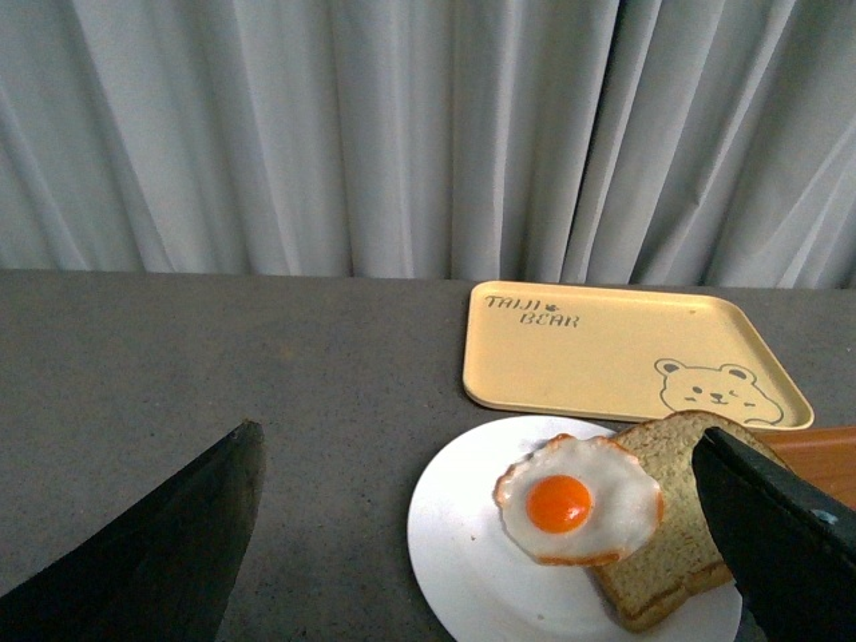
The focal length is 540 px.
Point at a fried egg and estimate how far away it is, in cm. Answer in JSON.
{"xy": [581, 504], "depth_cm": 35.0}
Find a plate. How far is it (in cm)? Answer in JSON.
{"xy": [483, 587], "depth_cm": 33.0}
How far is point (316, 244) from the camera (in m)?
0.688
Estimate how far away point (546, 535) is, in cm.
34.9
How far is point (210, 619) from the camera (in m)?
0.083
